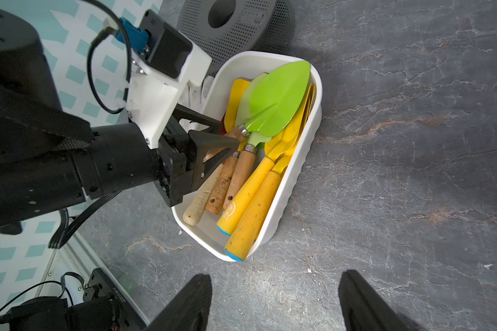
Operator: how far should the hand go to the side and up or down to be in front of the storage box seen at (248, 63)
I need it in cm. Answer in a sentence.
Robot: To face the storage box head-on, the hand should translate 4.1 centimetres to the left and 9.0 centimetres up.
